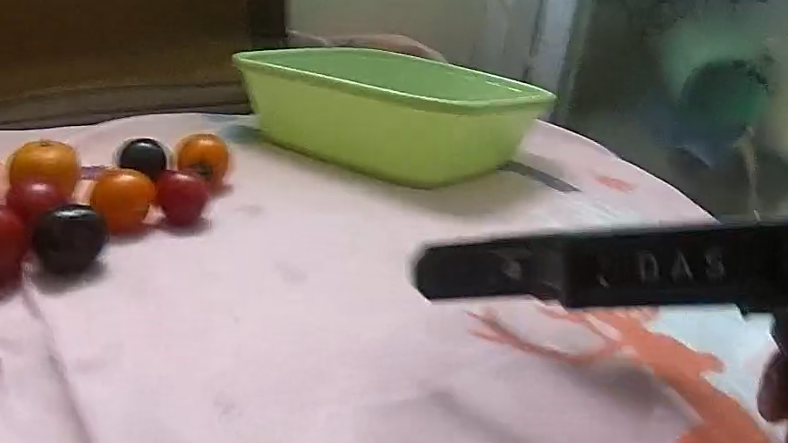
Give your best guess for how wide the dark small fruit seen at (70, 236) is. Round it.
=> 1 in
